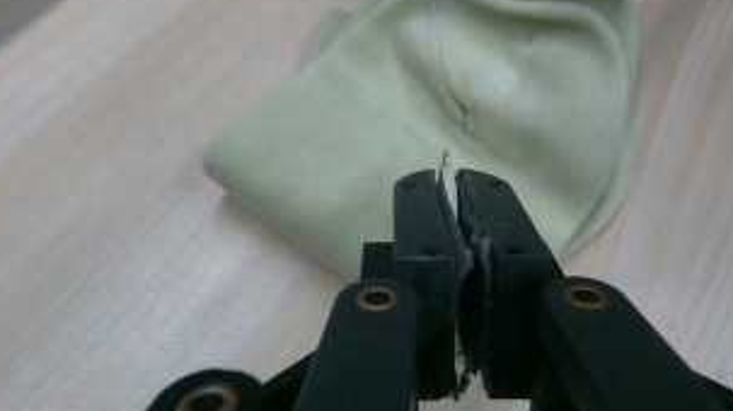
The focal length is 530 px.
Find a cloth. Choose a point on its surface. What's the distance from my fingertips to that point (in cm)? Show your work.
Where the fingertips would meet: at (451, 211), depth ≈ 11.4 cm
Cloth: at (475, 68), depth ≈ 14.8 cm
Forward = object depth − fingertip depth = 14.8 − 11.4 = 3.4 cm
Right of the fingertips ≈ 1.0 cm
Down from the fingertips ≈ -3.8 cm
Distance = √(forward² + right² + down²) = √(3.4² + 1.0² + (-3.8)²) = 5.2 cm
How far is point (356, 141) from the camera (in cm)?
14.0
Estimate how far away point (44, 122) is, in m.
0.141
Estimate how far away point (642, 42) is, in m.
0.182
